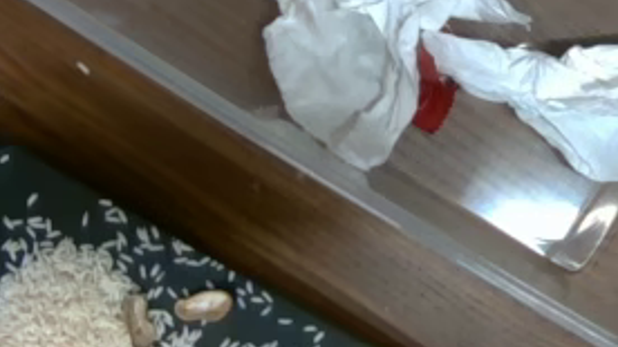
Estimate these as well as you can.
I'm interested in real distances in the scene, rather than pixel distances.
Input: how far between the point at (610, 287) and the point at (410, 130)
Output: 12.9 centimetres.
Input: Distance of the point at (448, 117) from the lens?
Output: 34.6 centimetres.
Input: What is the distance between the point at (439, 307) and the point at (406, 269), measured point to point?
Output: 2.6 centimetres.
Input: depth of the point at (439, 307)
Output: 35.6 centimetres.
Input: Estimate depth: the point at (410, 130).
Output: 34.9 centimetres.
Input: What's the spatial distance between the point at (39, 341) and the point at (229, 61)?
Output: 15.6 centimetres.
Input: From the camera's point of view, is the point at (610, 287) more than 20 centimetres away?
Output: Yes.
